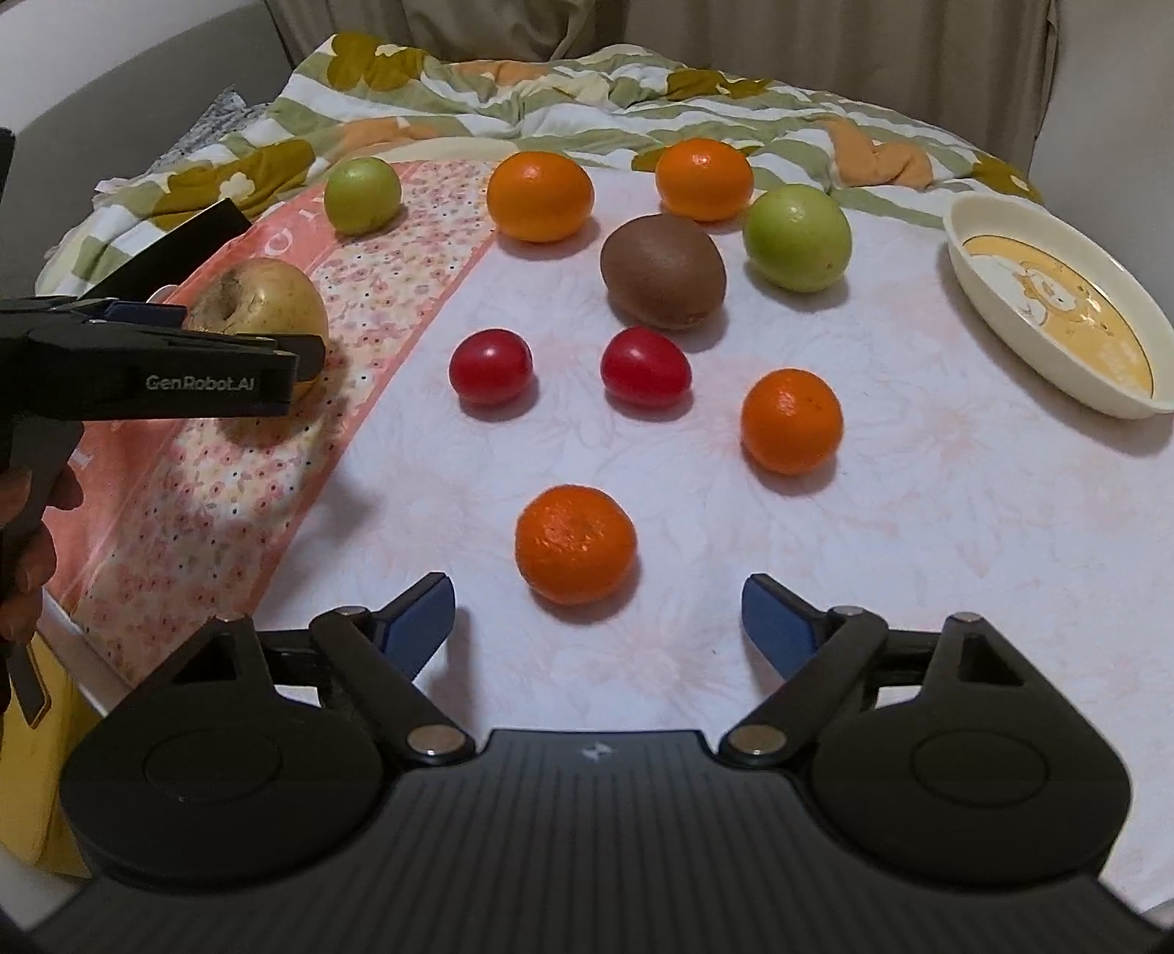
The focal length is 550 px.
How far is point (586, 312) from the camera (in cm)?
25.0
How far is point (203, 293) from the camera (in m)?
0.189
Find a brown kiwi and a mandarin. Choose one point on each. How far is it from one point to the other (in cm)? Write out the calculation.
Brown kiwi: at (662, 269), depth ≈ 21.9 cm
Mandarin: at (572, 538), depth ≈ 15.0 cm
Difference across the image ≈ 10.5 cm
Depth difference = 21.9 − 15.0 = 6.9 cm
Total distance = √(difference across the image² + depth difference²) = √(10.5² + 6.9²) = 12.6 cm
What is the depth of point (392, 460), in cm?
20.4
